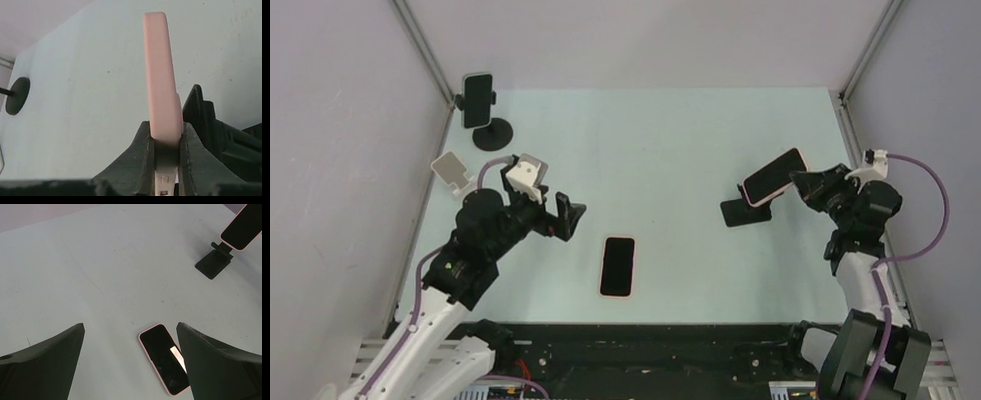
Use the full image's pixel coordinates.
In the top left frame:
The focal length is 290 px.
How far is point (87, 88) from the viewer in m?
0.601

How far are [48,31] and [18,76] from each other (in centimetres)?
19.1

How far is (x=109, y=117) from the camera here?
20.06 inches

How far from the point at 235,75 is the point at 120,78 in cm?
23.5

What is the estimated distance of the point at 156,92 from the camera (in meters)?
0.123

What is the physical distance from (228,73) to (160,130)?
10.09 inches

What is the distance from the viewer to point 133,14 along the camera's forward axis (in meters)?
0.561

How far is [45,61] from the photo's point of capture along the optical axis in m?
0.823

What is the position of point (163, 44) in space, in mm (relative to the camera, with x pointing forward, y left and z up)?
(136, -15, 25)

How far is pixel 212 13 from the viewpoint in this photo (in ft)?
1.319

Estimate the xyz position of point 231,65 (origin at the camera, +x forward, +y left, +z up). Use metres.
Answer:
(0.346, -0.124, 0.040)

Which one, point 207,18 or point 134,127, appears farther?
point 134,127

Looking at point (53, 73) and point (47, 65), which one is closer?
point (53, 73)

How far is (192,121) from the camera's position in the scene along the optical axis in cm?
20.4

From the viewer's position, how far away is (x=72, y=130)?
0.590m

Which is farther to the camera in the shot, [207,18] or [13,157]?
[13,157]

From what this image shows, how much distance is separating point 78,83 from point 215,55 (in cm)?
34.8
